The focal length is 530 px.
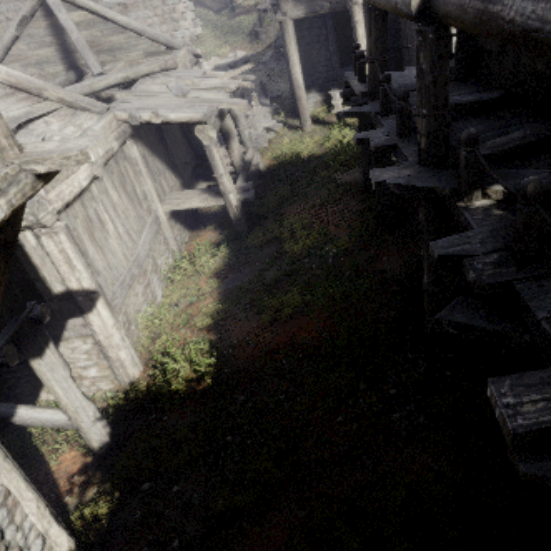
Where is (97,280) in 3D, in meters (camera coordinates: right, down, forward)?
(-3.48, 0.06, 11.66)

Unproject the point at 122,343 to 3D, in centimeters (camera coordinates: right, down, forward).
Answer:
(-307, 139, 1205)

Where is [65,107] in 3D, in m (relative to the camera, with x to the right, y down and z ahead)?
(-5.10, -4.28, 14.27)

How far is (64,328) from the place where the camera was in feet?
39.1

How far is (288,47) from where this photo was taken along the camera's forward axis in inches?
811

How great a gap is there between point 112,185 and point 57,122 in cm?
185

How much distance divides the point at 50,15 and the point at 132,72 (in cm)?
701

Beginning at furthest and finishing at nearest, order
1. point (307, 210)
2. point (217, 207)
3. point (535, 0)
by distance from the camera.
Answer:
point (217, 207), point (307, 210), point (535, 0)

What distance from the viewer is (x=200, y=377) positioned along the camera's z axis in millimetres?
11030

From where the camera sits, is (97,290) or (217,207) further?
(217,207)

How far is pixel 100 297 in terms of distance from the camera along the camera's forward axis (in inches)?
457

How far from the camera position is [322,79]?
23.2 metres

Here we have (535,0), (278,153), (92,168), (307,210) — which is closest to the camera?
(535,0)

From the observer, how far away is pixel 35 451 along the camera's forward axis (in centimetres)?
1149

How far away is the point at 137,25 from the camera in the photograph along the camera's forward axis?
21677 millimetres

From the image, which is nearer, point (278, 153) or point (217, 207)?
point (217, 207)

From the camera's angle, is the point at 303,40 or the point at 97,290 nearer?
the point at 97,290

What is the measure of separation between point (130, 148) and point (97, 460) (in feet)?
26.5

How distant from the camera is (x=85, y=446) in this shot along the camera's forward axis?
1099 centimetres

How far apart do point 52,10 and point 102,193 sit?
460 inches

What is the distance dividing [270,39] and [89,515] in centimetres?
3216

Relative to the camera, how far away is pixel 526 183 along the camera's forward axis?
418cm

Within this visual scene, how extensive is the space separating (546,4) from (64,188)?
10240 mm
